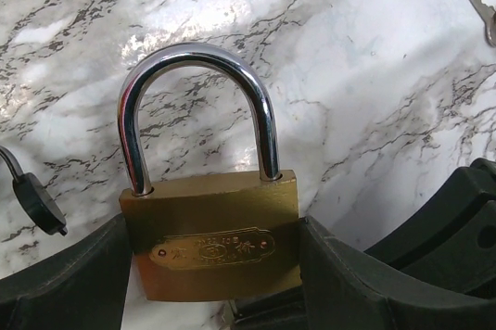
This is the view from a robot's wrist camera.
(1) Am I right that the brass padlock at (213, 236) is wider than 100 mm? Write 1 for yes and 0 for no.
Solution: 0
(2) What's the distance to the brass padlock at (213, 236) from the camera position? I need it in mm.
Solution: 137 mm
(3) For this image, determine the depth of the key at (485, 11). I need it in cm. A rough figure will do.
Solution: 20 cm
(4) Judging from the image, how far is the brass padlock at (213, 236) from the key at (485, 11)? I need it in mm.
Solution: 201 mm
